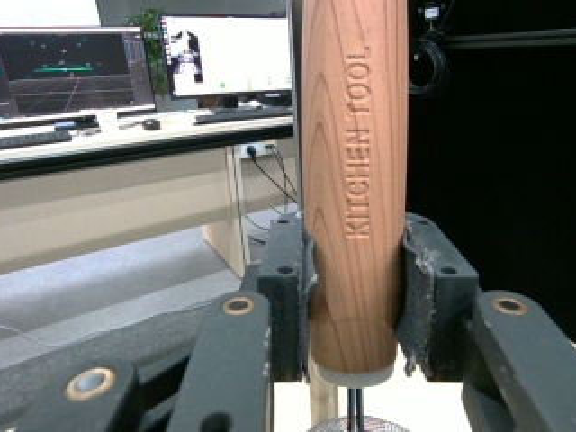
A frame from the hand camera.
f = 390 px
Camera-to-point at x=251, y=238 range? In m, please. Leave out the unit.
2.31
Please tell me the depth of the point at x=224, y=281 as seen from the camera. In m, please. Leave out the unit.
1.99
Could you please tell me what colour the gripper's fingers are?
The gripper's fingers are dark grey.
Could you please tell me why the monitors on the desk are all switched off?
They're actually switched on.
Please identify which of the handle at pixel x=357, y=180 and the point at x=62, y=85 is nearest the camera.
handle at pixel x=357, y=180
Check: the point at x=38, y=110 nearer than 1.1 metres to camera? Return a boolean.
False
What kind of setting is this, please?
An office or lab with computer desks.
